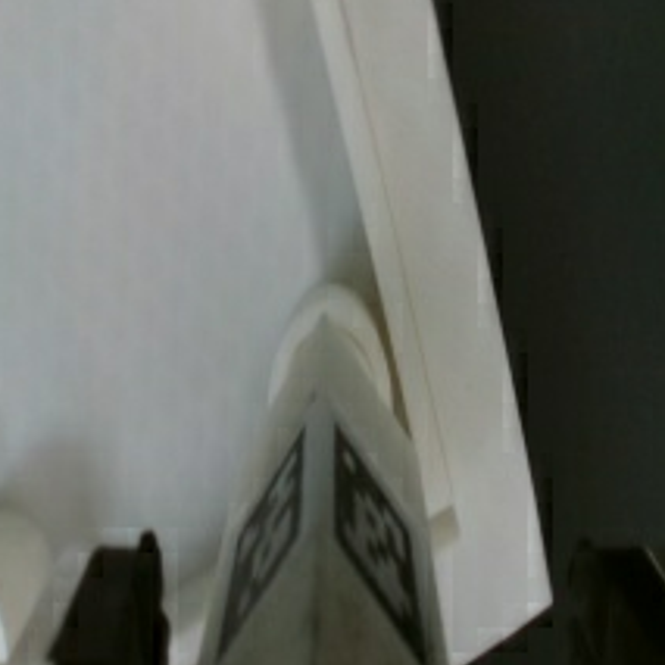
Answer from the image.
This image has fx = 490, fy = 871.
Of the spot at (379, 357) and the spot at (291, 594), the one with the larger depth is the spot at (379, 357).
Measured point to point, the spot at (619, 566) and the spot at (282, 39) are 11.5 centimetres apart.
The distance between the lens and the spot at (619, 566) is 7.8 centimetres.
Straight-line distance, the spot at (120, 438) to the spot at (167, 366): 2.0 centimetres.
